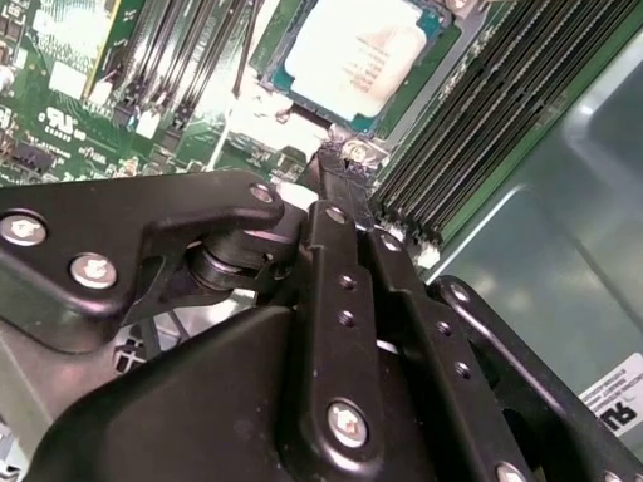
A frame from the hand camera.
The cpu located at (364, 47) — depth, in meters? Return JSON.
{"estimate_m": 0.184}
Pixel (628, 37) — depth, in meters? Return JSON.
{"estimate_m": 0.192}
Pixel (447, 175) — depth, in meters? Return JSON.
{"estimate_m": 0.223}
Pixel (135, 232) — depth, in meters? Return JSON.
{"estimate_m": 0.081}
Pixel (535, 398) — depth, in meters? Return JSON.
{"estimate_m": 0.101}
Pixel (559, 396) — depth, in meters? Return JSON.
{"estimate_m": 0.102}
